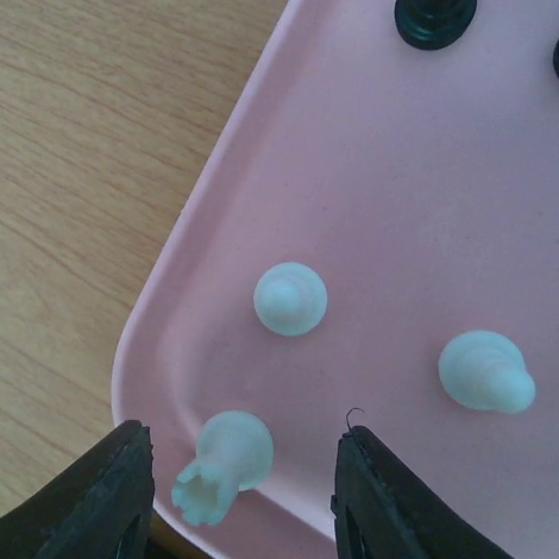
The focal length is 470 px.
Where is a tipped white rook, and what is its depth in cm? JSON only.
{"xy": [226, 458], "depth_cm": 9.3}
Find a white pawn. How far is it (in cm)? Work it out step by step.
Pixel: (289, 296)
Endpoints: (274, 266), (307, 332)
Apparent span = sqrt((307 - 274)^2 + (332 - 266)^2) = 74 px
True span: about 1.6 cm
Depth = focal length * true span / apparent span = 470 * 1.6 / 74 = 10.2 cm
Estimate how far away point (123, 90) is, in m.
0.12
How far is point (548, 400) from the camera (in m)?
0.09
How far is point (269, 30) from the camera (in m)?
0.11
